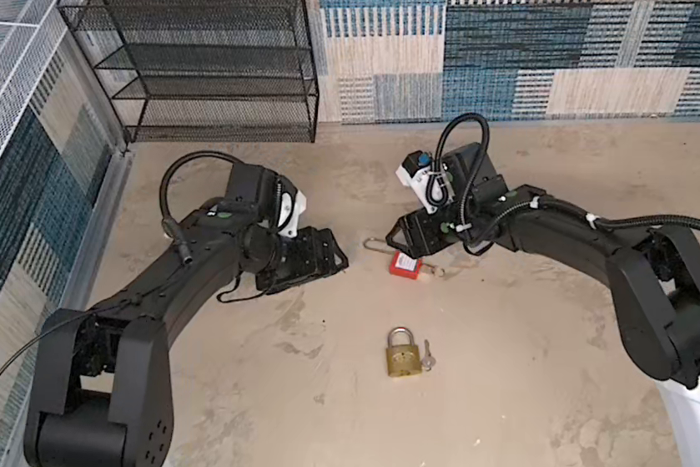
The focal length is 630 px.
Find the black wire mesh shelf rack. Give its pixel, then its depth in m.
(186, 46), 1.127 m
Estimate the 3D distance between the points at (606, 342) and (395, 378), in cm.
31.9
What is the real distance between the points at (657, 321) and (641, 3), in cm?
70.5
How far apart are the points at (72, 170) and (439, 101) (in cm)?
67.8
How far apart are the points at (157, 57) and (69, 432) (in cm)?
81.2
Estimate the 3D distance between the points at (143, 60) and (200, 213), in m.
0.55
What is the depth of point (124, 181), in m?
1.17
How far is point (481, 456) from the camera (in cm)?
84.6
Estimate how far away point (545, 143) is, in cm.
122.0
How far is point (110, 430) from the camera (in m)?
0.47
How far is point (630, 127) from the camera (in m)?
1.26
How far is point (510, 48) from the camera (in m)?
1.16
